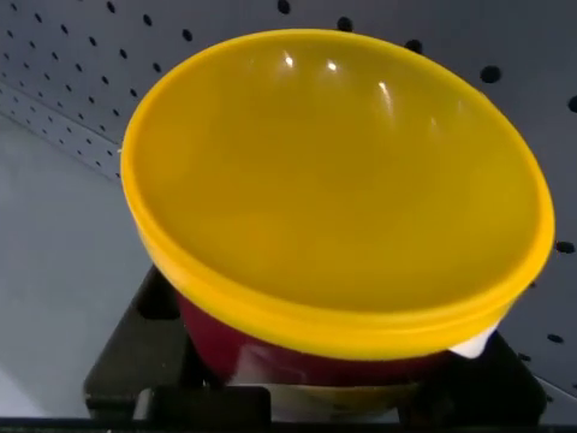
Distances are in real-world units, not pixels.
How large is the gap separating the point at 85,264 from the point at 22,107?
0.178 metres

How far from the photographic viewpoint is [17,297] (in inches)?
10.31

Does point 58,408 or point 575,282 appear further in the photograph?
point 58,408

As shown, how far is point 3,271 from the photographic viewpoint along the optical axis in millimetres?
274

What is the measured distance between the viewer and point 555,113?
0.134 metres

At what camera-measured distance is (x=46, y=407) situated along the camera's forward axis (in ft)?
0.724

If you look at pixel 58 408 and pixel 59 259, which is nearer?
pixel 58 408

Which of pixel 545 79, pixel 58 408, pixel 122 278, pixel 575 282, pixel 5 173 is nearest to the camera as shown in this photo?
pixel 545 79

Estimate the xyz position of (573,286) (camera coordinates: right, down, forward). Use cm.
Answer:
(11.7, 2.9, 17.3)

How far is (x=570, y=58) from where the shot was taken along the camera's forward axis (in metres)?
0.123

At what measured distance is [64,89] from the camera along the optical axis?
29.3 centimetres

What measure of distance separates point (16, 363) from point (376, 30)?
0.270 m

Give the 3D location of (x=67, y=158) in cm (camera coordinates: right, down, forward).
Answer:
(-20.2, -5.4, 35.2)

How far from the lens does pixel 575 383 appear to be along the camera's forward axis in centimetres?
20.6

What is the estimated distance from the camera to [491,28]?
128 mm

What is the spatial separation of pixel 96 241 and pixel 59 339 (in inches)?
3.09

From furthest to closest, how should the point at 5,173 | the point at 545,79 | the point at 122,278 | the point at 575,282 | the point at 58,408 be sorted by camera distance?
the point at 5,173 → the point at 122,278 → the point at 58,408 → the point at 575,282 → the point at 545,79

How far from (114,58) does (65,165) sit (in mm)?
150

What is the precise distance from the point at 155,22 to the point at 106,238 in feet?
0.553

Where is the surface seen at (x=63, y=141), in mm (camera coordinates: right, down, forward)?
(-203, -68, 345)

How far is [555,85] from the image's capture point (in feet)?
0.424

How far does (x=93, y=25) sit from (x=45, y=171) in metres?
0.163

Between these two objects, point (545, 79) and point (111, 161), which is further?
point (111, 161)
